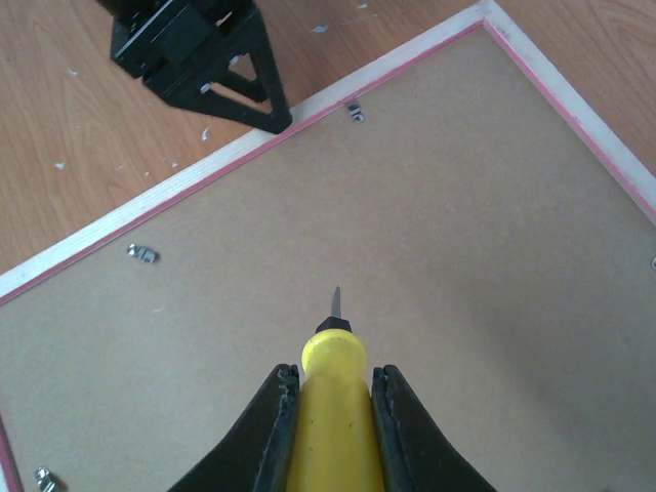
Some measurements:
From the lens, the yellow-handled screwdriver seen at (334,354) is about 10.3 cm away.
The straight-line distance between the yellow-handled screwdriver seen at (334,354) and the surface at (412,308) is 15.0 cm.
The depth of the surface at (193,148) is 29.2 cm.
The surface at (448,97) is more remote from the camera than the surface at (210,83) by 6.4 cm.
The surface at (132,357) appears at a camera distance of 25.3 cm.
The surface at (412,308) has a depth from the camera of 24.4 cm.
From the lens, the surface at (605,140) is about 25.9 cm away.
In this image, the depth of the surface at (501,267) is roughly 24.5 cm.
